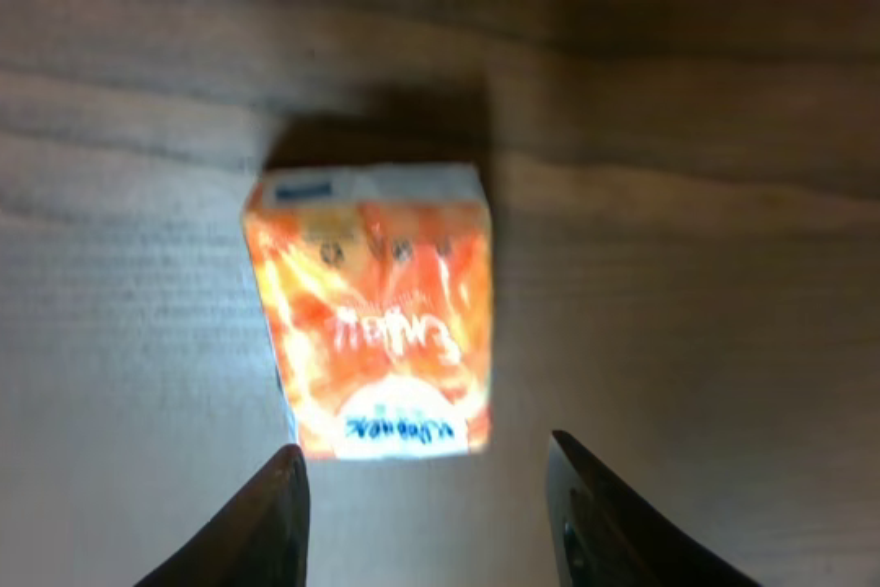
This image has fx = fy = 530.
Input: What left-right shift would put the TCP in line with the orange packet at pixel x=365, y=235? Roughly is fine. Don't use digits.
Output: ten millimetres left
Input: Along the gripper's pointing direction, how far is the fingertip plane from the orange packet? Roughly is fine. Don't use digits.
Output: thirty millimetres
